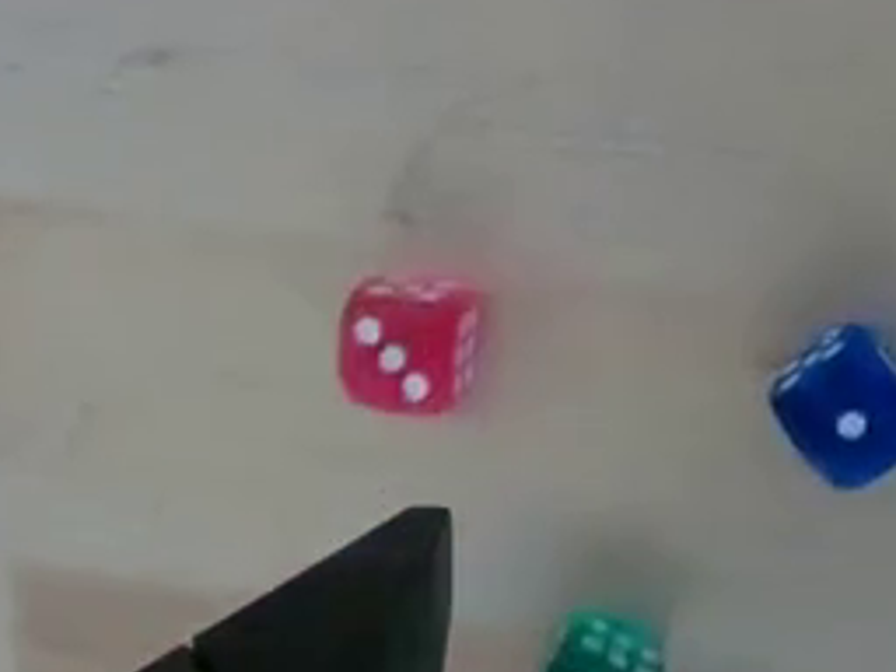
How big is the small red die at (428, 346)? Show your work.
Real size ≈ 1.6 cm
Edge pixels: (341, 346), (477, 346)
Size in the image = 477 − 341 = 136 px
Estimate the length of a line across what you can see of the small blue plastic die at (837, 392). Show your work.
Real size ≈ 1.6 cm
Edge pixels: (806, 346), (890, 467)
Size in the image = √((890 − 806)² + (467 − 346)²) = 147 px
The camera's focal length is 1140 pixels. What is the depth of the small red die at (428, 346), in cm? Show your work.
Distance from the camera = focal length × real size ÷ size in the image = 1140 × 1.6 ÷ 136 = 13.4 cm
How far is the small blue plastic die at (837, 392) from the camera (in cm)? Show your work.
Distance from the camera = focal length × real size ÷ size in the image = 1140 × 1.6 ÷ 147 = 12.4 cm
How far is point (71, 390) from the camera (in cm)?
15.3
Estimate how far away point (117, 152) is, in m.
0.142
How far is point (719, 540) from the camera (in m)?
0.144
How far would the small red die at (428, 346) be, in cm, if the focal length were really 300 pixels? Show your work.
Distance from the camera = focal length × real size ÷ size in the image = 300 × 1.6 ÷ 136 = 3.5 cm
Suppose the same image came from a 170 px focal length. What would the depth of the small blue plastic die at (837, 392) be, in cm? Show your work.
Distance from the camera = focal length × real size ÷ size in the image = 170 × 1.6 ÷ 147 = 1.9 cm
